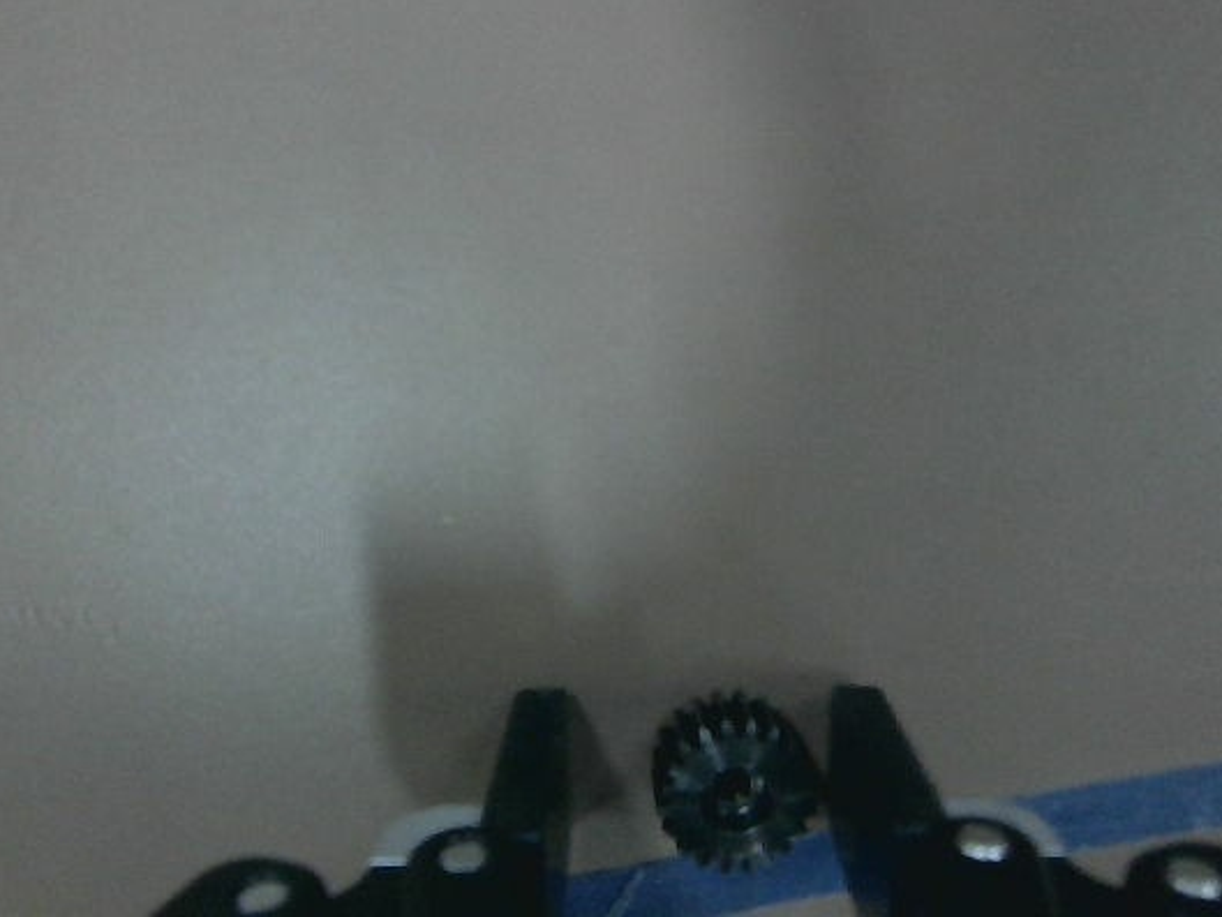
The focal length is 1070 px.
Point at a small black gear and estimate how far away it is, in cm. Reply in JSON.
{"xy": [735, 777], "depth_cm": 15.0}
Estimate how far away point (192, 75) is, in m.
0.14
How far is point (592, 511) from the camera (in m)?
0.15
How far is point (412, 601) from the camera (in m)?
0.15
